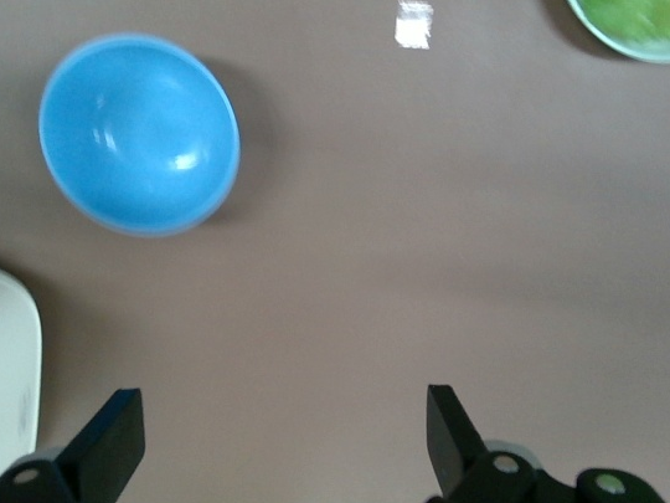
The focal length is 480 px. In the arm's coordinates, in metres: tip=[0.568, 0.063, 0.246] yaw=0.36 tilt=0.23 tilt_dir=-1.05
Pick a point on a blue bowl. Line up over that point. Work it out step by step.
Blue bowl: pixel (138, 131)
Going straight down, the gripper lands at: (293, 196)
Error right in the picture ≈ -0.119 m
Error up in the picture ≈ 0.059 m
Picture right, in the arm's axes = (cos(yaw), sin(yaw)) = (cos(0.36), sin(0.36)) = (0.936, 0.352)
Picture up, in the arm's axes = (-sin(yaw), cos(yaw)) = (-0.352, 0.936)
Move = error right × picture right + error up × picture up = -0.119 × (0.936, 0.352) + 0.059 × (-0.352, 0.936) = (-0.132, 0.013) m
Target = tip + move = (0.568, 0.063) + (-0.132, 0.013) = (0.436, 0.076) m
Distance to move = √((-0.132)² + 0.013²) = 0.133 m
Already lined up (within 0.02 m)? 0.133 ≥ 0.02, so no
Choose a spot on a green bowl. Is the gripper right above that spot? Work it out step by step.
Green bowl: pixel (652, 52)
Going straight down, the gripper lands at: (293, 196)
Error right in the picture ≈ 0.274 m
Error up in the picture ≈ 0.110 m
Picture right, in the arm's axes = (cos(yaw), sin(yaw)) = (cos(0.36), sin(0.36)) = (0.936, 0.352)
Picture up, in the arm's axes = (-sin(yaw), cos(yaw)) = (-0.352, 0.936)
Move = error right × picture right + error up × picture up = 0.274 × (0.936, 0.352) + 0.110 × (-0.352, 0.936) = (0.218, 0.199) m
Target = tip + move = (0.568, 0.063) + (0.218, 0.199) = (0.786, 0.262) m
Distance to move = √(0.218² + 0.199²) = 0.295 m
Lined up (within 0.02 m)? 0.295 ≥ 0.02, so no
